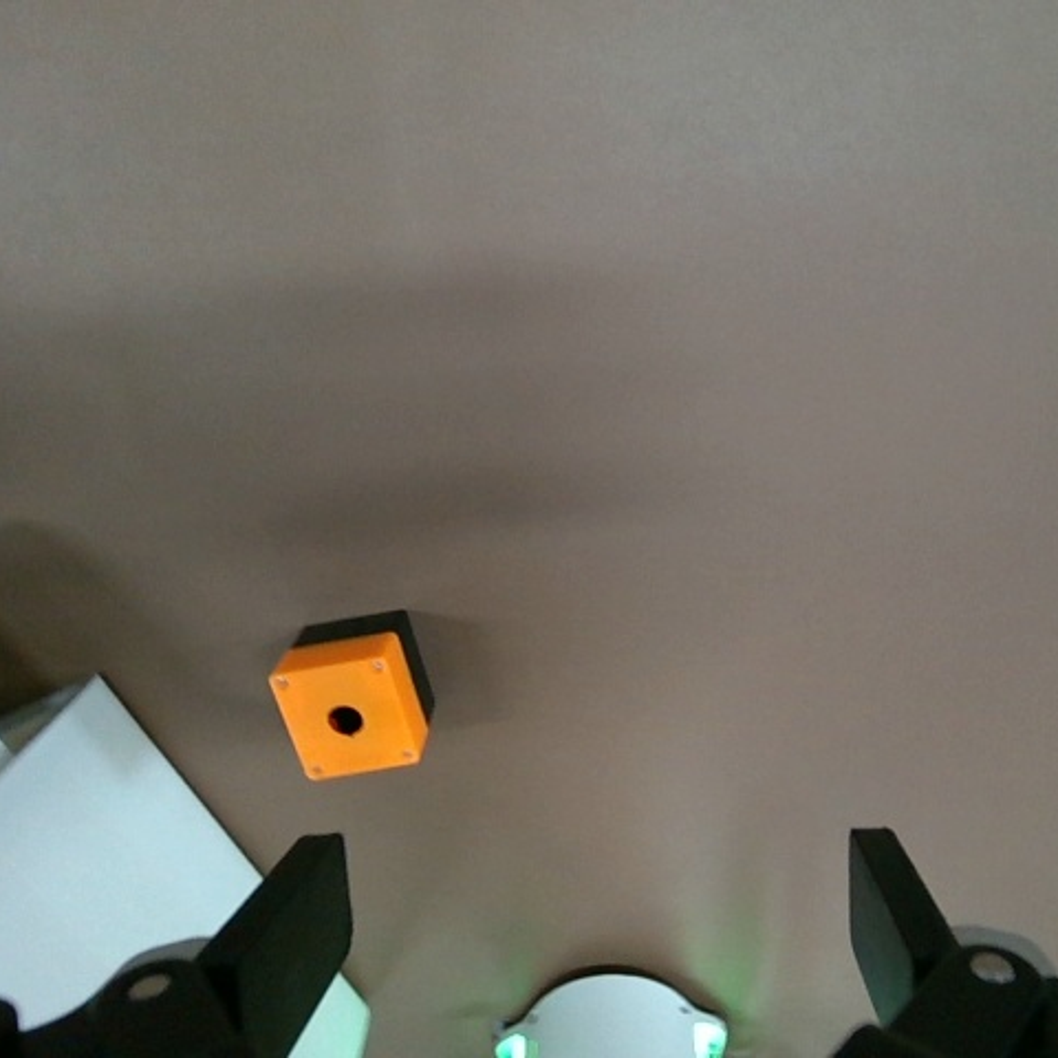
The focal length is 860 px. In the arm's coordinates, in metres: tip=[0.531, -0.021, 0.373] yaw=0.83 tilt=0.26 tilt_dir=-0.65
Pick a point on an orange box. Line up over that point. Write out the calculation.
Orange box: at (351, 704)
Where the gripper would land: (614, 402)
Gap right in the picture ≈ -0.162 m
Gap up in the picture ≈ -0.168 m
Picture right, in the arm's axes = (cos(yaw), sin(yaw)) = (cos(0.83), sin(0.83)) = (0.675, 0.738)
Picture up, in the arm's axes = (-sin(yaw), cos(yaw)) = (-0.738, 0.675)
Move = gap right · picture right + gap up · picture up = -0.162 · (0.675, 0.738) + (-0.168) · (-0.738, 0.675) = (0.015, -0.233) m
Target = tip + move = (0.531, -0.021) + (0.015, -0.233) = (0.546, -0.254) m
Distance to move = √(0.015² + (-0.233)²) = 0.233 m
Lined up before the move (within 0.02 m)? 0.233 ≥ 0.02, so no
